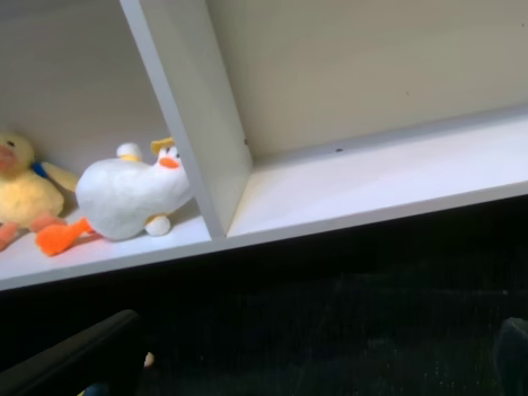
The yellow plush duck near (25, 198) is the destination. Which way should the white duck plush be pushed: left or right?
Left.
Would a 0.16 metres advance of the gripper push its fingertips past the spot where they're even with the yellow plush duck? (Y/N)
N.
